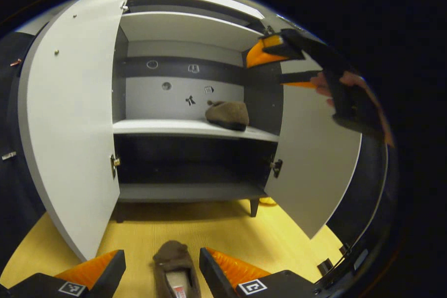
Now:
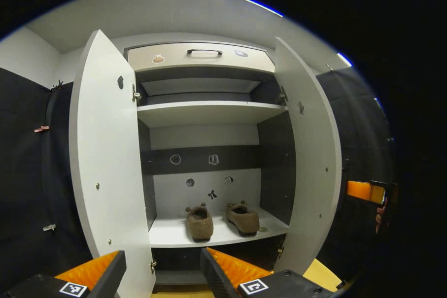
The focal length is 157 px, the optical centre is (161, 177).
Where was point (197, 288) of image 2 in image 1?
[173, 215]
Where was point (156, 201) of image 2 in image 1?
[126, 103]
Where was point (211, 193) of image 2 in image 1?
[189, 99]
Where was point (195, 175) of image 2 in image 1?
[172, 80]
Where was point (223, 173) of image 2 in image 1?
[203, 82]
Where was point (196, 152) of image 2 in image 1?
[175, 60]
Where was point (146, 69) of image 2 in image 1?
out of view
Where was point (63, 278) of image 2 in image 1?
on the gripper
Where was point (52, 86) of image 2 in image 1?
out of view
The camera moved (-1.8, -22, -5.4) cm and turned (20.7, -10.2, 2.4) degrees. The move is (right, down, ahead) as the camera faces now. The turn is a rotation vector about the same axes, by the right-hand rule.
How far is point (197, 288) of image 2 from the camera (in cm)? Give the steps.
Same point in image 1: (173, 215)
Lens distortion: too large to triangulate
Depth by eye ≈ 48.4 cm
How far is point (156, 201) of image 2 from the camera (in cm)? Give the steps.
Same point in image 1: (126, 103)
Lens distortion: too large to triangulate
Depth by eye ≈ 69.4 cm
